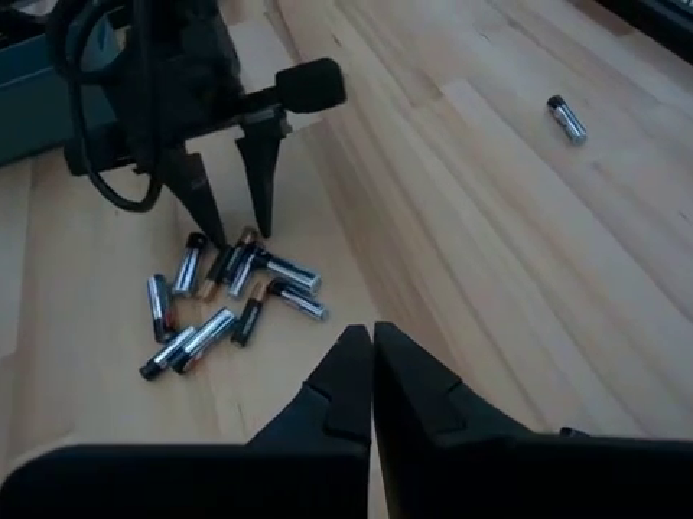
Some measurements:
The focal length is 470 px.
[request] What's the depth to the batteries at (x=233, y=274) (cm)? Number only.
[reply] 31.3
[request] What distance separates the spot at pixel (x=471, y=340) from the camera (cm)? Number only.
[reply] 26.7
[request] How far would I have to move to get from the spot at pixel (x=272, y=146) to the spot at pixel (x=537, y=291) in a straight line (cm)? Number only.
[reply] 18.9
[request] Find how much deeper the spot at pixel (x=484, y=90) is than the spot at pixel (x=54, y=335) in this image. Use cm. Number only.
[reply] 5.3
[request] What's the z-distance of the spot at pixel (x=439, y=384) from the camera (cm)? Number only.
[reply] 7.5
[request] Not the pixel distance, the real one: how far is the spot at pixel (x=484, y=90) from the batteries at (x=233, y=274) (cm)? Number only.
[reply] 24.0
